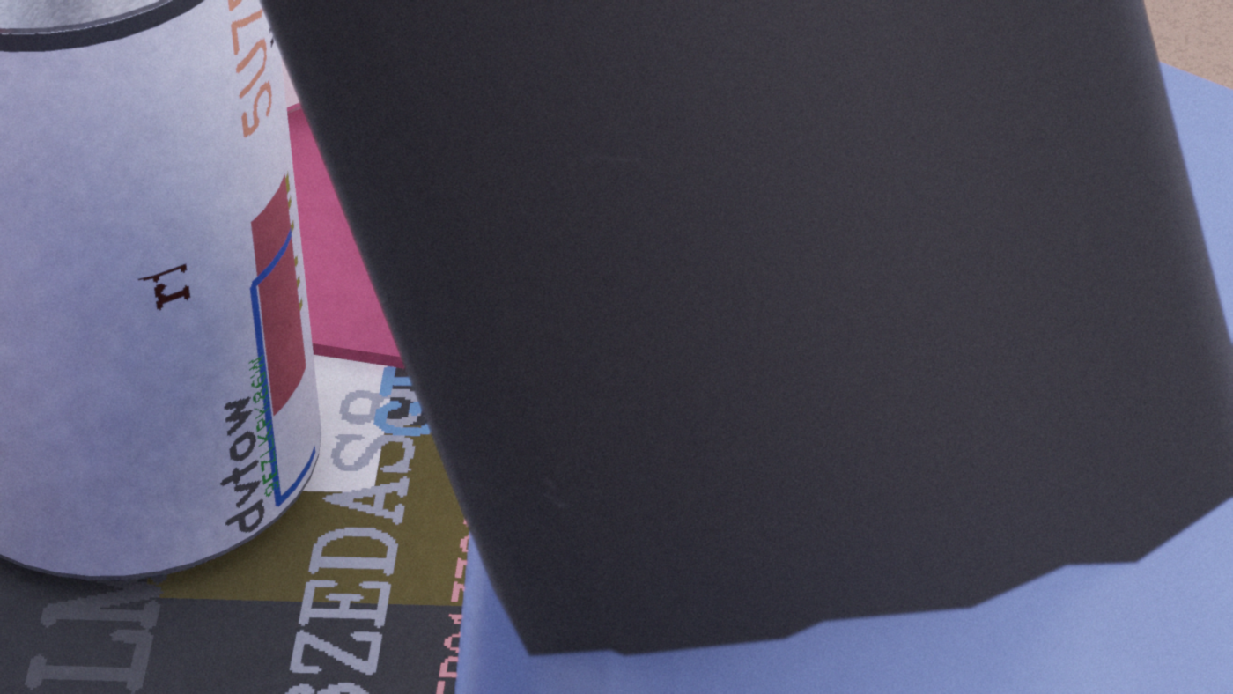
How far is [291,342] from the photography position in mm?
831

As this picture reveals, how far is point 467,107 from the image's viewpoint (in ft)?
1.431

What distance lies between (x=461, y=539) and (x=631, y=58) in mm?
422

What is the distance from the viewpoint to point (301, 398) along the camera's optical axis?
0.840 m

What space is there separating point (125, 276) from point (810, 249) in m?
0.364

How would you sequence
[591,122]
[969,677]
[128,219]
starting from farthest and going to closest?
[128,219] > [969,677] > [591,122]

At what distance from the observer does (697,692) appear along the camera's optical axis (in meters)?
0.471

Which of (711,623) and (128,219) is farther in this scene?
(128,219)

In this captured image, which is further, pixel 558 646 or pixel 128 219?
pixel 128 219

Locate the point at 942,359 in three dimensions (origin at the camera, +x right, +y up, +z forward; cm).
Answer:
(2.9, -0.1, 45.4)

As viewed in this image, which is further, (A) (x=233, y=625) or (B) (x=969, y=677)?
(A) (x=233, y=625)

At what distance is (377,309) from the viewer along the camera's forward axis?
2.912 ft

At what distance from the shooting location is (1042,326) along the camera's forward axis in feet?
1.505

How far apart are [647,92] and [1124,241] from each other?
0.058 m

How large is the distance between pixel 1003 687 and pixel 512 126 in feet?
0.237

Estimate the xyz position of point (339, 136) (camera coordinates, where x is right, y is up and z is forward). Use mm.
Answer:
(-25, 19, 454)

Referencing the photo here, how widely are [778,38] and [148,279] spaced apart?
37.9 cm

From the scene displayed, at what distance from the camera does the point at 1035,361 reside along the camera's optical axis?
460 millimetres

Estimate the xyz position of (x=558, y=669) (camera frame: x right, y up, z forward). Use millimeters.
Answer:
(-6, -31, 490)

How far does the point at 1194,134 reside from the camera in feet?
1.759

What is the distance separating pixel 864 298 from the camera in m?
0.446

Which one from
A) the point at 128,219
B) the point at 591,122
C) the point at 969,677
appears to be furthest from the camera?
the point at 128,219
